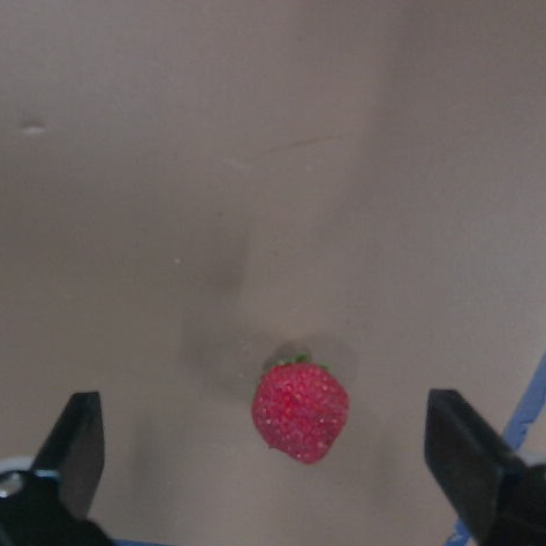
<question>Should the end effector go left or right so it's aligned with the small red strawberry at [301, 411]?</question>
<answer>Right, judging by the image.</answer>
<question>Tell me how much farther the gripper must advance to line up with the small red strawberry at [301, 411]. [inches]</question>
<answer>The small red strawberry at [301, 411] is 0.3 in ahead.</answer>
